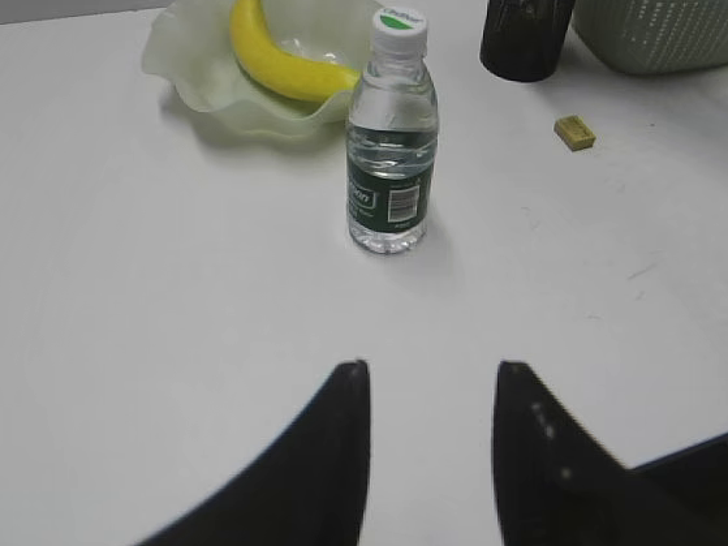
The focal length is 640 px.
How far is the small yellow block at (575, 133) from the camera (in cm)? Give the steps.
Physical size ≈ 3.5 cm
Edges: (561, 118), (588, 147)
Size in the image = √((588 − 561)² + (147 − 118)²) = 40 px
Depth = focal length × physical size ÷ size in the image = 640 × 3.5 ÷ 40 = 56.0 cm
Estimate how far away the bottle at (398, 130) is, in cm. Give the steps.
Physical size ≈ 5.5 cm
Edges: (347, 130), (436, 130)
Size in the image = 436 − 347 = 89 px
Depth = focal length × physical size ÷ size in the image = 640 × 5.5 ÷ 89 = 39.6 cm
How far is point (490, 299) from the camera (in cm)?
43.9
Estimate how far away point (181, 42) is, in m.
0.56
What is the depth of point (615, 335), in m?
0.43
